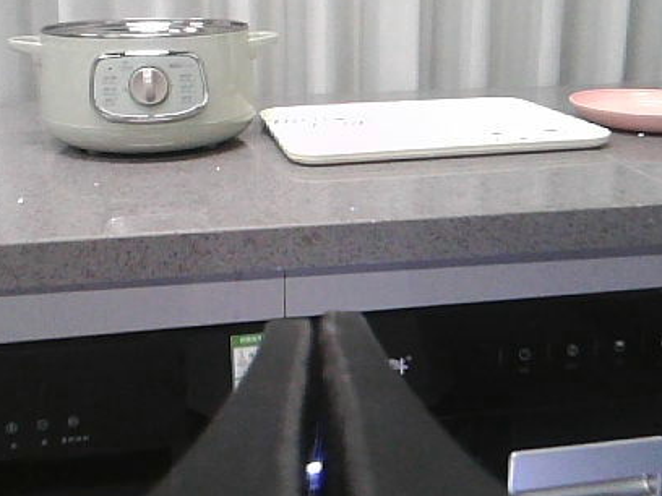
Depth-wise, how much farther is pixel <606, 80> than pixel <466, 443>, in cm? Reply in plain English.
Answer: Relative to the camera, pixel <606, 80> is deeper than pixel <466, 443> by 59.6 centimeters.
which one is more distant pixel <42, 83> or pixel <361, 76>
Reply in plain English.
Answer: Of pixel <42, 83> and pixel <361, 76>, the one with the larger depth is pixel <361, 76>.
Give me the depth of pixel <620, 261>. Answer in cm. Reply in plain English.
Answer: Pixel <620, 261> is at a depth of 73.5 centimeters.
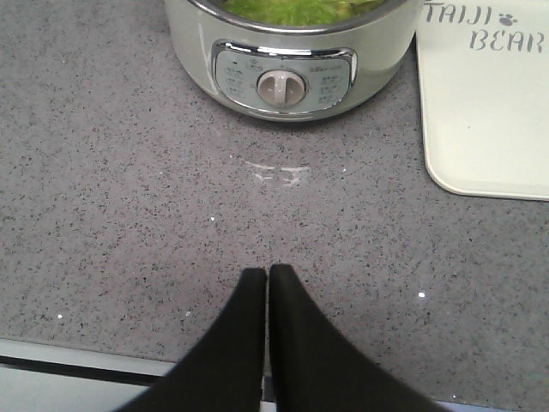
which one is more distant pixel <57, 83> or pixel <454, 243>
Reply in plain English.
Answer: Of pixel <57, 83> and pixel <454, 243>, the one with the larger depth is pixel <57, 83>.
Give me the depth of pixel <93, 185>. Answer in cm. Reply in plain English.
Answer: Pixel <93, 185> is at a depth of 40.8 centimeters.
